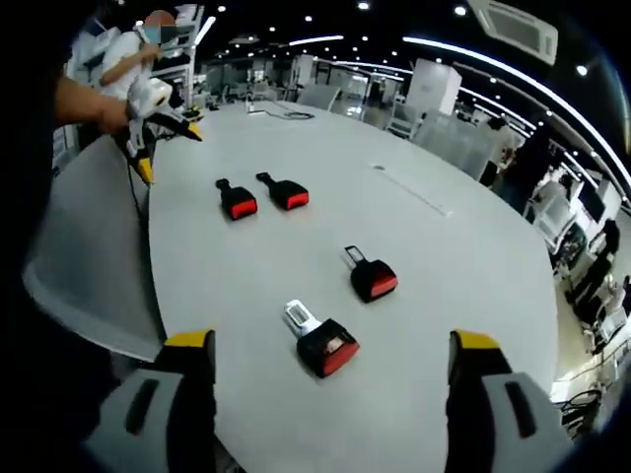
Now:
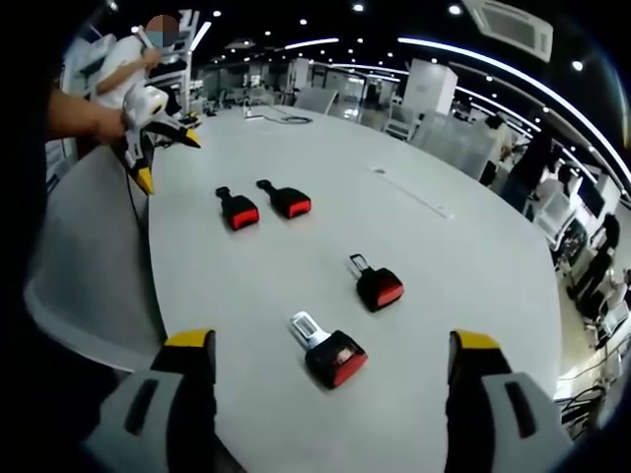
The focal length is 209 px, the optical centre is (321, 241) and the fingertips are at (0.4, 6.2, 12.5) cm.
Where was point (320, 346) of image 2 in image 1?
[311, 333]
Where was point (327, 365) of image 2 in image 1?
[319, 353]
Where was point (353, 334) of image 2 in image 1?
[345, 323]
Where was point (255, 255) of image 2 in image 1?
[253, 245]
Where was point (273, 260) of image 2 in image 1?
[270, 250]
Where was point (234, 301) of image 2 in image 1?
[230, 290]
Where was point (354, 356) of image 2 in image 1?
[345, 344]
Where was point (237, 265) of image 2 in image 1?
[234, 255]
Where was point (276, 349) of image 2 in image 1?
[269, 338]
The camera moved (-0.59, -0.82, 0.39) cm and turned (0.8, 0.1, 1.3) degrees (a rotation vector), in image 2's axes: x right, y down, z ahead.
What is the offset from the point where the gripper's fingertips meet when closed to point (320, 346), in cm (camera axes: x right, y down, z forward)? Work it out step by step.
Match in image 1: (311, 333)
Lens distortion: small
Without the rotation = (311, 333) rotated by (-0.8, -0.1, -1.3) degrees = (313, 337)
Disparity in y = 337 − 346 = -9 px, too small to triangulate
Depth by eye ≈ 18.4 cm
Right of the camera ≈ -0.1 cm
Down from the camera ≈ 10.2 cm
Offset = (right, down, depth) − fingertips = (-0.1, 10.2, 18.4) − (0.4, 6.2, 12.5) = (-0.5, 4.0, 5.9) cm
Between the fingers? no
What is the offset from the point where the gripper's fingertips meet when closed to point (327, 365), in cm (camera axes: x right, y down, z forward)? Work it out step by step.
Match in image 1: (319, 353)
Lens distortion: too large to triangulate
Depth by eye ≈ 16.7 cm
Right of the camera ≈ 0.5 cm
Down from the camera ≈ 11.4 cm
Offset = (right, down, depth) − fingertips = (0.5, 11.4, 16.7) − (0.4, 6.2, 12.5) = (0.1, 5.2, 4.2) cm
Between the fingers? no
